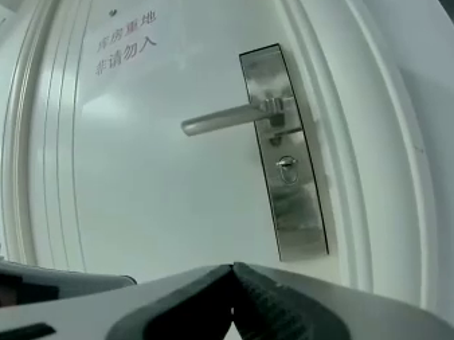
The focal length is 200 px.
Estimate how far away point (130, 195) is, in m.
0.345
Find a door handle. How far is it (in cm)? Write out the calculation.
Pixel: (270, 109)
Endpoints: (184, 121), (284, 111)
Size in the image = √((284 − 184)² + (121 − 111)²) = 100 px
Physical size ≈ 12.6 cm
Depth = focal length × physical size / size in the image = 200 × 12.6 / 100 = 25.2 cm
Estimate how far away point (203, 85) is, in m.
0.325
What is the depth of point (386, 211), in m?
0.200
